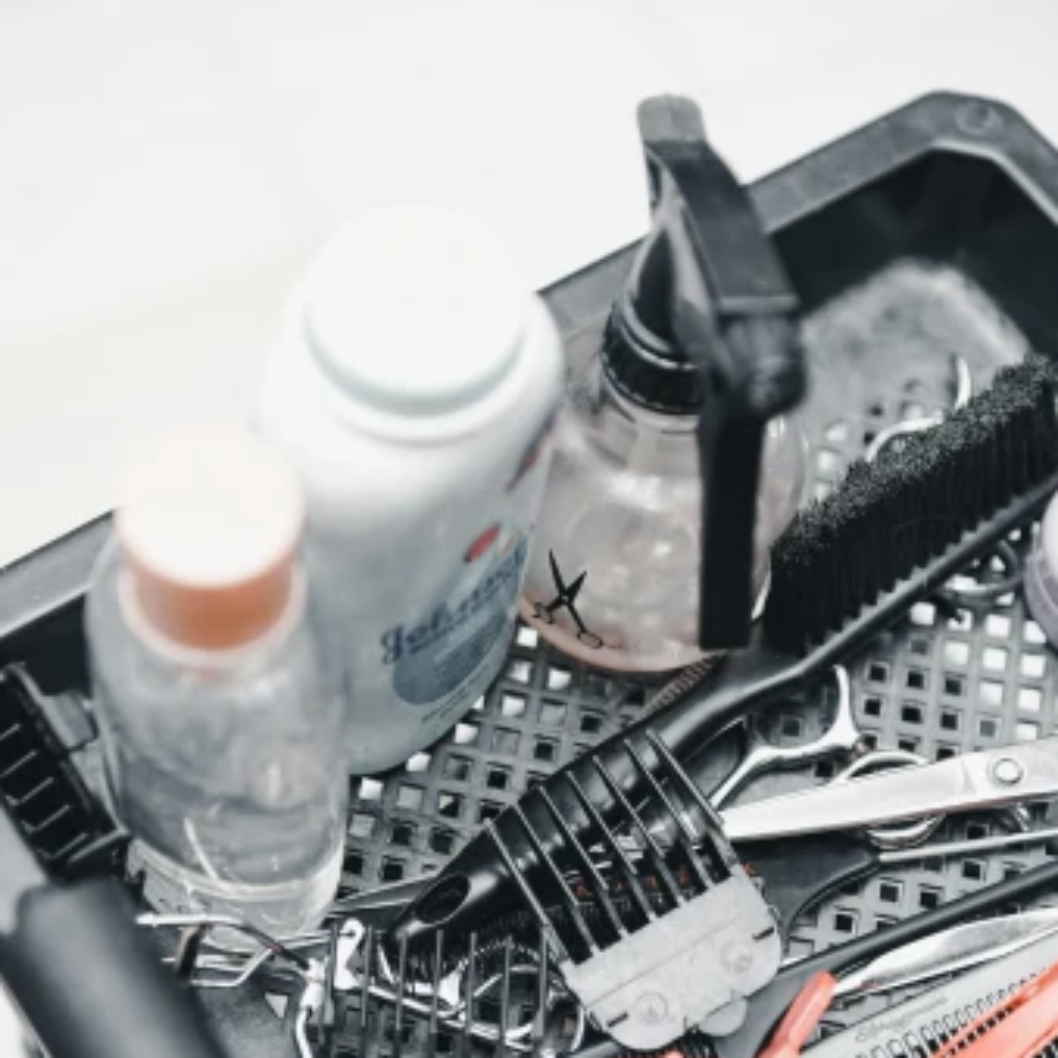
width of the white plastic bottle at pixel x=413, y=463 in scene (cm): 6.5
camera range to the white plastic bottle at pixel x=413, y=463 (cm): 65.3
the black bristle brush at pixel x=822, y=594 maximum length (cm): 22.4
